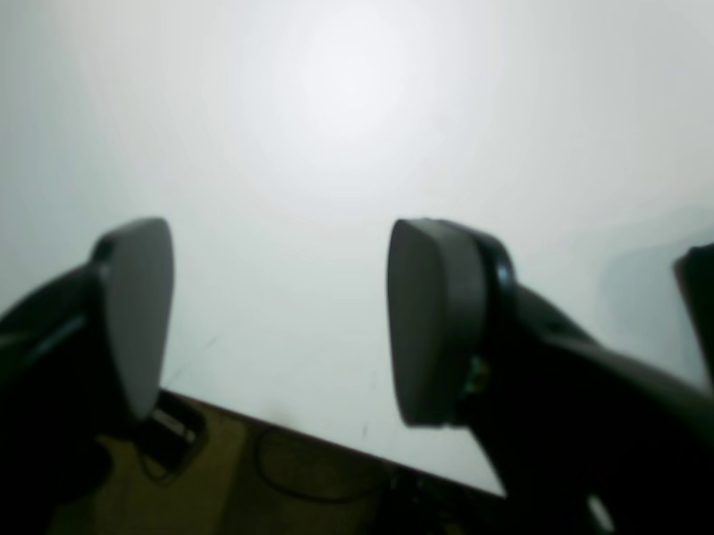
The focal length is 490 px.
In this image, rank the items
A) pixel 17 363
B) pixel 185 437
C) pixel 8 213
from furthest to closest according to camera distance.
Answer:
1. pixel 185 437
2. pixel 8 213
3. pixel 17 363

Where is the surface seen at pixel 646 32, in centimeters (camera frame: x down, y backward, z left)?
(-11.2, -25.6, -13.6)

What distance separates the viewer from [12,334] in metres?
0.062

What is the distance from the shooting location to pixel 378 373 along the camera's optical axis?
219 millimetres

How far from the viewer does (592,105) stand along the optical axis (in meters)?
0.248

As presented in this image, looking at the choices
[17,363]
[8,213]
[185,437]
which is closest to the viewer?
[17,363]

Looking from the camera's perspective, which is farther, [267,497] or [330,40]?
[267,497]

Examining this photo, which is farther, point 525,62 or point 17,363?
point 525,62

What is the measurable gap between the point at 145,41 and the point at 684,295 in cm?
27.7

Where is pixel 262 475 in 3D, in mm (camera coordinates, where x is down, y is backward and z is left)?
(417, -943, 190)

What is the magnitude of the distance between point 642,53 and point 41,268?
0.989ft

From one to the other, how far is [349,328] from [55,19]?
0.680 ft

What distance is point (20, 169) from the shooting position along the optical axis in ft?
0.689

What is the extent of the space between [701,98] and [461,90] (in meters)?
0.113

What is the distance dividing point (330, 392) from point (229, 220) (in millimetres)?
91

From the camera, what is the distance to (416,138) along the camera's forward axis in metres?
0.235

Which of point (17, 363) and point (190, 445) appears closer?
point (17, 363)

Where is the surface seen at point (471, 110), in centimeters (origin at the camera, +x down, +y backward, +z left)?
(-7.4, -24.0, -5.2)

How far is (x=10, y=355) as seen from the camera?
0.058 meters

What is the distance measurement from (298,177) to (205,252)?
0.055m

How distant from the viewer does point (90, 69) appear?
220mm

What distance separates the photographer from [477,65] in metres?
0.244

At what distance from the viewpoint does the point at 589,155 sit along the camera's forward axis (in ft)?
0.802
